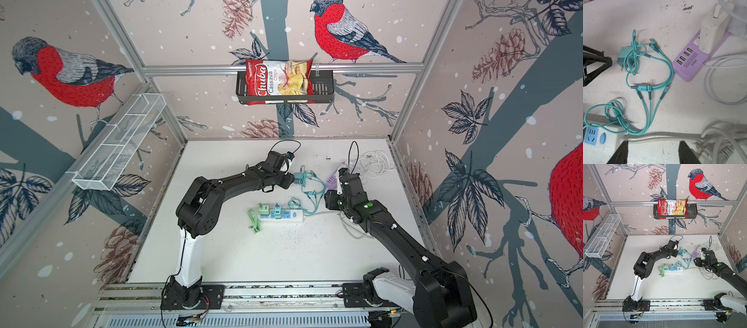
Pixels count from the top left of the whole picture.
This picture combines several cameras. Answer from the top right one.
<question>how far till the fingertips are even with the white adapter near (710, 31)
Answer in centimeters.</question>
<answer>10.4cm</answer>
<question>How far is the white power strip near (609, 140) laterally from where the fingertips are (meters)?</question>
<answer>0.091m to the left</answer>
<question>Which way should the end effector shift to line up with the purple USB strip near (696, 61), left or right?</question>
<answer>right</answer>
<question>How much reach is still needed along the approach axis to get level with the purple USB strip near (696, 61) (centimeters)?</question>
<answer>13.5cm</answer>
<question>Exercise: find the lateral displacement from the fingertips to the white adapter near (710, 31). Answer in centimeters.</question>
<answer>8.6cm to the right</answer>
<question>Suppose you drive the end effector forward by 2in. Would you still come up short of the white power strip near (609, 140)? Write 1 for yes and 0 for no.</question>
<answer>1</answer>
